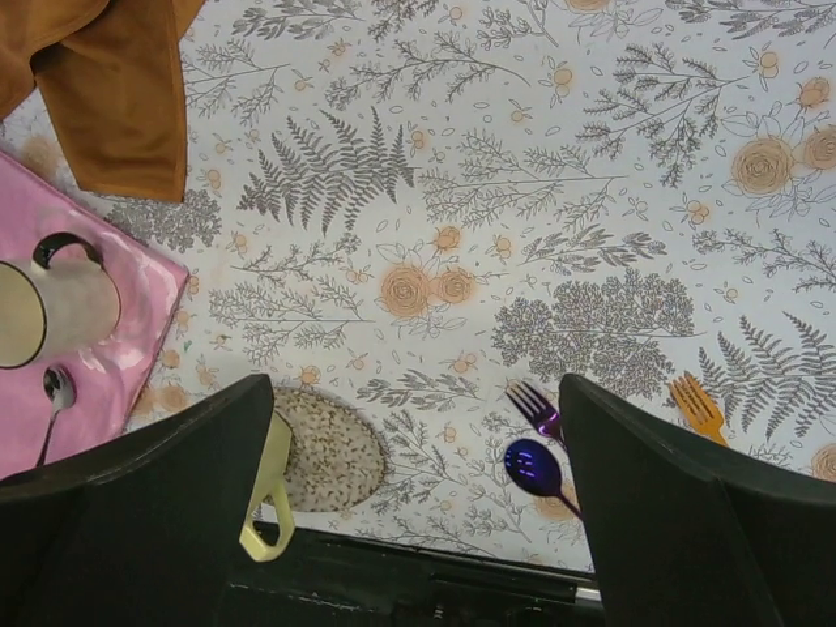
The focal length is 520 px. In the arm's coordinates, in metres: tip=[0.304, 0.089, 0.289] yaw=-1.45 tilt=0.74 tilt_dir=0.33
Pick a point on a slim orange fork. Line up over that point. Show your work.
Slim orange fork: at (700, 410)
Going straight down, the gripper lands at: (484, 293)
Gap right in the image ≈ 0.170 m
Gap up in the image ≈ -0.089 m
Image right, in the arm's axes = (cos(yaw), sin(yaw)) = (cos(-1.45), sin(-1.45)) = (0.121, -0.993)
Image up, in the arm's axes = (-sin(yaw), cos(yaw)) = (0.993, 0.121)
Move = gap right · image right + gap up · image up = 0.170 · (0.121, -0.993) + (-0.089) · (0.993, 0.121) = (-0.068, -0.180) m
Goal = tip + move = (0.304, 0.089) + (-0.068, -0.180) = (0.236, -0.091) m
Length of the move = √((-0.068)² + (-0.180)²) = 0.192 m
Lined up before moving (within 0.02 m)? 0.192 ≥ 0.02, so no
